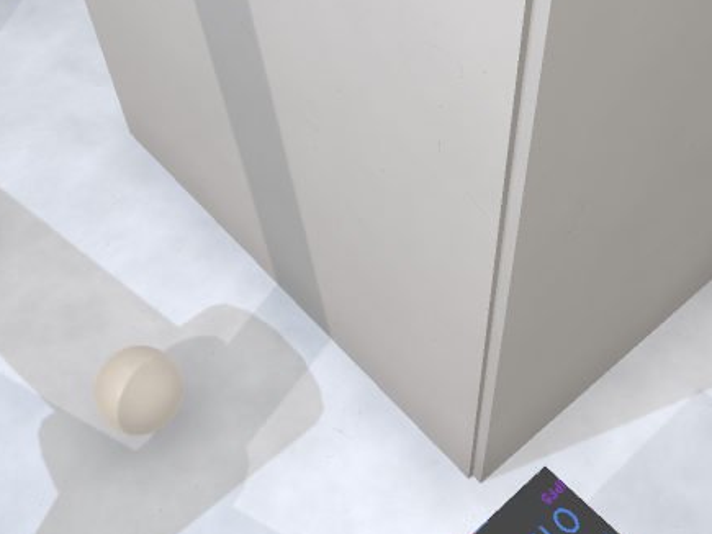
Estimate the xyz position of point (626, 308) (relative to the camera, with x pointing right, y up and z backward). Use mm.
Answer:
(161, -24, -500)

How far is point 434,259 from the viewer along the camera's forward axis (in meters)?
0.393

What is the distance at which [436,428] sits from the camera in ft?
1.693

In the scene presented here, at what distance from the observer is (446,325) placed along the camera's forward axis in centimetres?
42.3

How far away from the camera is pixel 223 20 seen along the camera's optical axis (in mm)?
435

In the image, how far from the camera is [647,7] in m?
0.289

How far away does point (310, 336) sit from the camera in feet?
1.931

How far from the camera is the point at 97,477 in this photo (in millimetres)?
531

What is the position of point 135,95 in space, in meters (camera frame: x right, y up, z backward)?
(-0.178, 0.138, -0.652)

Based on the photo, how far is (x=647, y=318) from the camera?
547mm

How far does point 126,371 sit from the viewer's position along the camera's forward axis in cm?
51.1

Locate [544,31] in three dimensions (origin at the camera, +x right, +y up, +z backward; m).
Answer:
(0.059, 0.074, -0.255)
